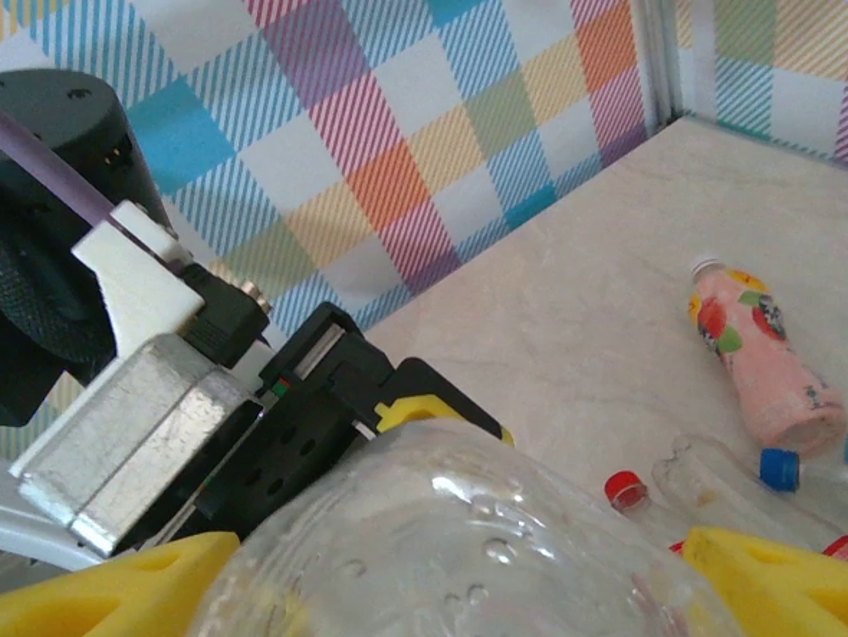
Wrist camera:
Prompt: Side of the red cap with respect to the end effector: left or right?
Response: right

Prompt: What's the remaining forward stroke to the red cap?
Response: about 27.8 centimetres

